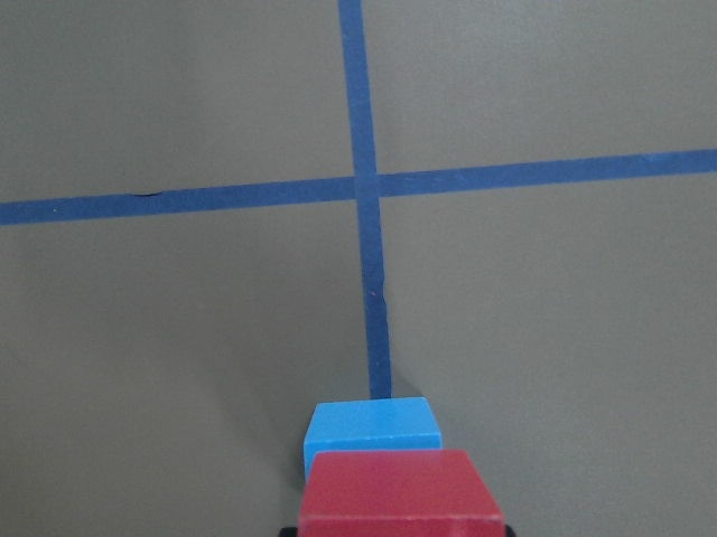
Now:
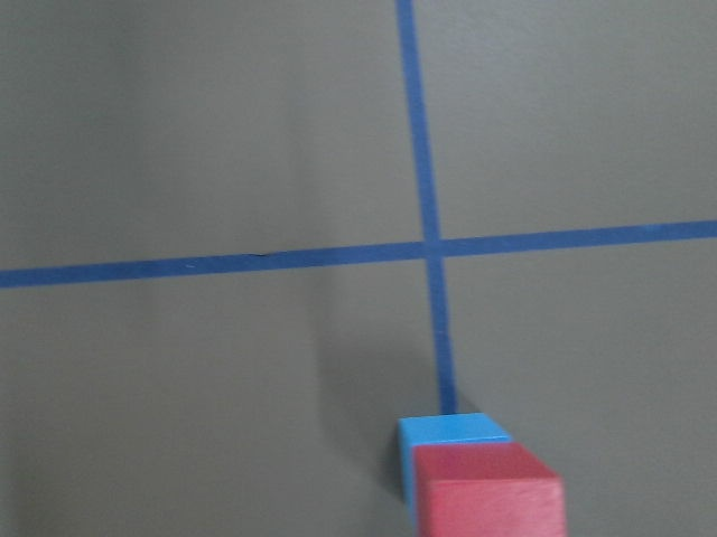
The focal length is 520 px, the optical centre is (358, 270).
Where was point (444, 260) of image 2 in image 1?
[380, 200]
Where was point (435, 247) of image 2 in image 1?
[369, 184]
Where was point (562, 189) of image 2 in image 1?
[538, 108]
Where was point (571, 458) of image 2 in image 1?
[539, 455]
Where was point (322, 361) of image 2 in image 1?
[223, 330]
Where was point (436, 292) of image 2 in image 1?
[369, 243]
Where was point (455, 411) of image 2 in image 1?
[389, 393]
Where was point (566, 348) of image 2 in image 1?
[536, 316]
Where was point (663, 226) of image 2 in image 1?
[672, 158]
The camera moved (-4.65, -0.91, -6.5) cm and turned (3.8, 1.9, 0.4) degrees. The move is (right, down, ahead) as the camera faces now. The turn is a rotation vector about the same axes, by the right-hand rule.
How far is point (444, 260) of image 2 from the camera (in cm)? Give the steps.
In image 1: (380, 200)
Lens distortion: small
Corrected for the turn = (380, 200) rotated by (-3.8, -1.9, -0.4) degrees = (362, 235)
Shift in x = 362 − 444 = -82 px
Pixels from centre = 362 − 358 = 4 px
Depth = (focal length × move right − pixels from centre × move ahead) / shift = (520 × (-4.65) − 4 × (-6.5)) / (-82) = (-2418 − (-26)) / (-82) = -2392 / (-82) = 29.2 cm
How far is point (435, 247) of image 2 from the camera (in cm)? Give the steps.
In image 1: (369, 184)
Lens distortion: small
Corrected for the turn = (369, 184) rotated by (-3.8, -1.9, -0.4) degrees = (351, 219)
Shift in x = 351 − 435 = -84 px
Pixels from centre = 351 − 358 = -7 px
Depth = (focal length × move right − pixels from centre × move ahead) / shift = (520 × (-4.65) − (-7) × (-6.5)) / (-84) = (-2418 − 45.5) / (-84) = -2463.5 / (-84) = 29.3 cm
